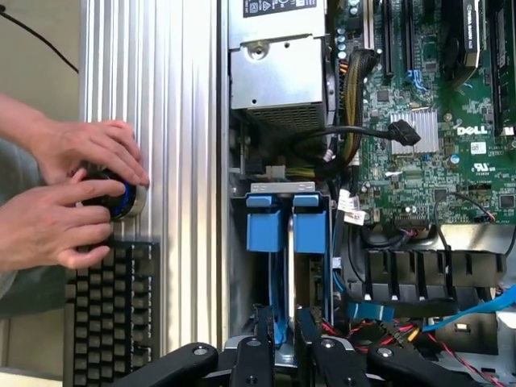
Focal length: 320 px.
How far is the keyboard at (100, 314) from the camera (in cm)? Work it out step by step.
Physical size ≈ 12.1 cm
Edges: (65, 314), (158, 314)
Size in pixels = 158 − 65 = 93 px
Depth = focal length × physical size / size in pixels = 320 × 12.1 / 93 = 41.6 cm
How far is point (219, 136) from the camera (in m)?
0.22
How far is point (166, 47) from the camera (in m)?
0.43
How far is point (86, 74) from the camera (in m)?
0.46
